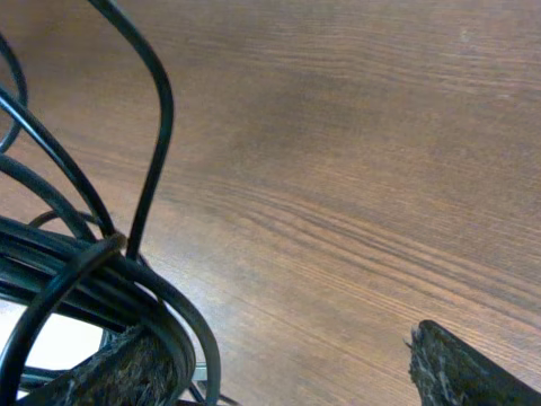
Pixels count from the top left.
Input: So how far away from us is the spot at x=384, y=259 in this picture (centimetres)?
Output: Around 29.6 centimetres.
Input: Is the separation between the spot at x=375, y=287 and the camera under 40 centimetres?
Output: yes
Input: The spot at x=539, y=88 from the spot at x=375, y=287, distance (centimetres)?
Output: It's about 20.6 centimetres.
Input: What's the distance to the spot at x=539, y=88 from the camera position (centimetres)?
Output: That's 27.6 centimetres.
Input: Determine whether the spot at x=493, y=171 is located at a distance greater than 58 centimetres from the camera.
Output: no
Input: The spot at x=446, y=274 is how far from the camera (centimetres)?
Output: 27.4 centimetres, roughly.
